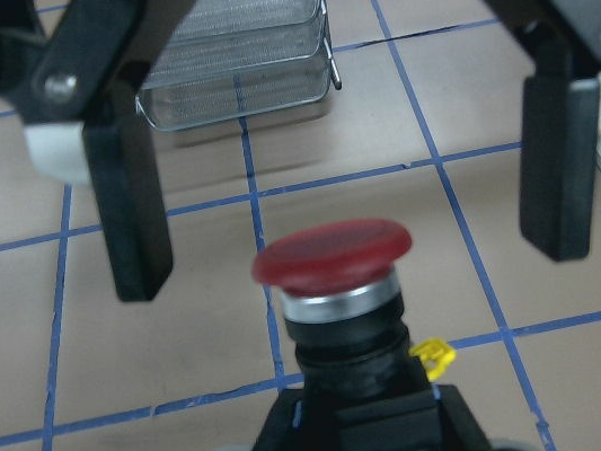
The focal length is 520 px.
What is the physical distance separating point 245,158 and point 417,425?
0.60 meters

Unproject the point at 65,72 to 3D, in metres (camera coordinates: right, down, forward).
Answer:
(-0.043, -0.028, 0.099)

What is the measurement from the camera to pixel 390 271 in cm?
12.5

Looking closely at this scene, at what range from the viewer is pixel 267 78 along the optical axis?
736 millimetres

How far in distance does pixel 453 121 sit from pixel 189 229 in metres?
0.37

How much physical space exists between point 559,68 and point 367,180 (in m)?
0.56

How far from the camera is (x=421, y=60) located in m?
0.76

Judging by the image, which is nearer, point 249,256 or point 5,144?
point 249,256

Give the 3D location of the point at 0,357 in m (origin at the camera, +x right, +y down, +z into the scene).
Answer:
(-0.327, 0.145, 0.584)

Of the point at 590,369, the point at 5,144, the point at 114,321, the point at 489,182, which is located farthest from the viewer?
the point at 5,144

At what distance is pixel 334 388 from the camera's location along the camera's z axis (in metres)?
0.12

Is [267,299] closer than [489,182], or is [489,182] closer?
[267,299]

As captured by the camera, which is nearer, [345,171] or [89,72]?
[89,72]

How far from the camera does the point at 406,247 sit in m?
0.12

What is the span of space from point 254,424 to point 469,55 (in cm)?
58.5

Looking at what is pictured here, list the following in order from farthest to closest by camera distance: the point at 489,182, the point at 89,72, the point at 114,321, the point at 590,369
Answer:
the point at 489,182, the point at 114,321, the point at 590,369, the point at 89,72

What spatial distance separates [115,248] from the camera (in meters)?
0.11

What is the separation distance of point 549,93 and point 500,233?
0.53 m

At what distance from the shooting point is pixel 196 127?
734 mm

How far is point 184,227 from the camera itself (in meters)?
0.65

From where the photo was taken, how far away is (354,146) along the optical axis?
69.1 centimetres

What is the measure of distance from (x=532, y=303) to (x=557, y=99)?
1.642 feet

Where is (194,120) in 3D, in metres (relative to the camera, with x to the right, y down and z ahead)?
(-0.144, -0.144, 0.722)
